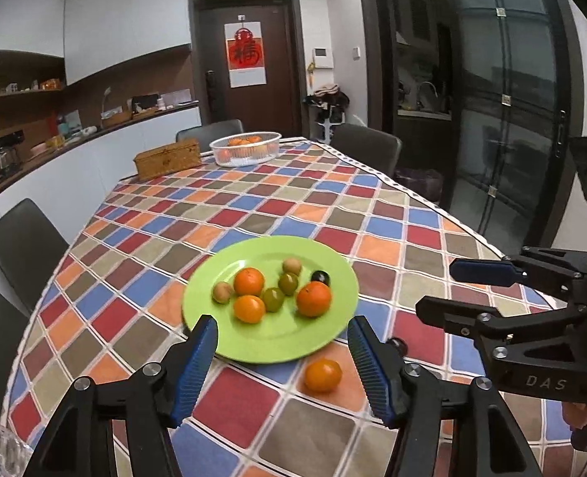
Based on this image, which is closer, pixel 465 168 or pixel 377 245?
pixel 377 245

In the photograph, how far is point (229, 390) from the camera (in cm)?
21.5

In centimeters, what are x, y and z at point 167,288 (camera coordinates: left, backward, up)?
(18.7, -34.3, -7.3)

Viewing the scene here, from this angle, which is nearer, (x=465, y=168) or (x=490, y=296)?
(x=490, y=296)

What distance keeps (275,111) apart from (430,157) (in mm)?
1579

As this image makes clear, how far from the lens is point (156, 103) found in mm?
1634

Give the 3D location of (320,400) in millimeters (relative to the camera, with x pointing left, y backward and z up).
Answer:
(-27, -203, -150)

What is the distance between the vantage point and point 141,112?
1.567 metres

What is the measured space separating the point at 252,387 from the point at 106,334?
224mm

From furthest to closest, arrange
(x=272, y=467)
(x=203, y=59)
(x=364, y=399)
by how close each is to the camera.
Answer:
1. (x=203, y=59)
2. (x=364, y=399)
3. (x=272, y=467)

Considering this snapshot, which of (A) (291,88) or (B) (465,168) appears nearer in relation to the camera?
(B) (465,168)

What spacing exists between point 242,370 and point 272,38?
8.599 feet

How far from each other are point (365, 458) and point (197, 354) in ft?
0.601

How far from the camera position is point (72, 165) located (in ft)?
3.633

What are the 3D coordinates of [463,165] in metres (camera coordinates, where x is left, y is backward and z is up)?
(-0.985, -1.203, 0.435)

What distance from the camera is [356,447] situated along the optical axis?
0.160 meters

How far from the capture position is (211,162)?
36.12 inches

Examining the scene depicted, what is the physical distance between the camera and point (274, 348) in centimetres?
24.1

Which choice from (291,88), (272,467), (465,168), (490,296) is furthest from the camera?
(291,88)

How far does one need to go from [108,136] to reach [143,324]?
1880 millimetres

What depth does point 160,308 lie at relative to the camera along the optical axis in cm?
30.9

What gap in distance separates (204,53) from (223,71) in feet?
0.880

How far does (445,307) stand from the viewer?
121 mm
